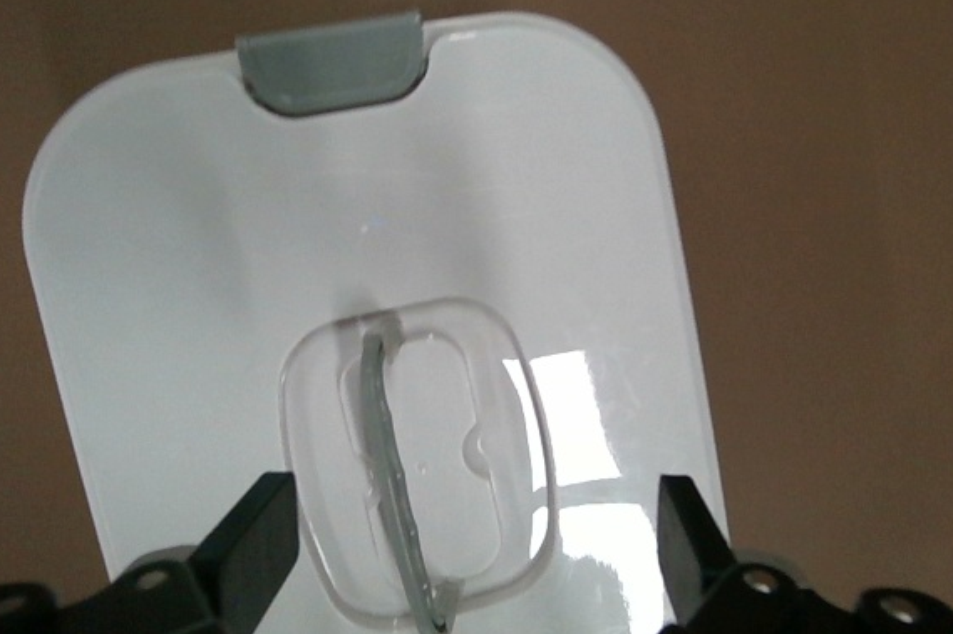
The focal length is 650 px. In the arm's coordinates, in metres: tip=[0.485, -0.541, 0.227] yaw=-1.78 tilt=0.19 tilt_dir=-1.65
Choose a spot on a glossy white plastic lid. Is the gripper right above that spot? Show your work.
Glossy white plastic lid: at (205, 228)
Spot straight below the gripper: (450, 419)
Offset right in the picture ~ -0.084 m
Offset up in the picture ~ 0.074 m
Picture right, in the arm's axes = (cos(yaw), sin(yaw)) = (cos(-1.78), sin(-1.78)) = (-0.208, -0.978)
Picture up, in the arm's axes = (-sin(yaw), cos(yaw)) = (0.978, -0.208)
Move = offset right * picture right + offset up * picture up = -0.084 * (-0.208, -0.978) + 0.074 * (0.978, -0.208) = (0.090, 0.067) m
New position = tip + move = (0.485, -0.541) + (0.090, 0.067) = (0.575, -0.474) m
Length of the move = sqrt(0.090**2 + 0.067**2) = 0.112 m
Lined up (within 0.02 m)? 0.112 >= 0.02, so no
